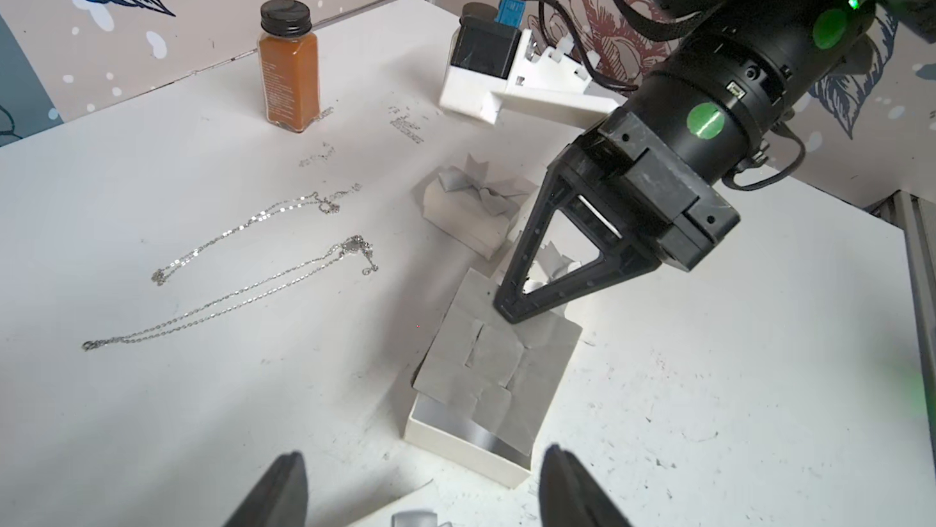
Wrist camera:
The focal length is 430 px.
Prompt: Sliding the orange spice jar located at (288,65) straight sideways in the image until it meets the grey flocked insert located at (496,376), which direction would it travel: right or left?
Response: right

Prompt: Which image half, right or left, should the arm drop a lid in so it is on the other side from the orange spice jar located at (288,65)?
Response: right

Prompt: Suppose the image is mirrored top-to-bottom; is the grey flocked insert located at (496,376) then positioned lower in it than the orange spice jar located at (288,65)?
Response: no

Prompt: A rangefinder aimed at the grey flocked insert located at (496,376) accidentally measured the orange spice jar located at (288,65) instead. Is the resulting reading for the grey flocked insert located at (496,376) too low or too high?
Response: too high

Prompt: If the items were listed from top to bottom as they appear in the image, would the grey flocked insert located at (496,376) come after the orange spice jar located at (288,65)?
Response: yes

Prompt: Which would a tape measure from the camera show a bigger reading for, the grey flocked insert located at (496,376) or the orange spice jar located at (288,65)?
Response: the orange spice jar

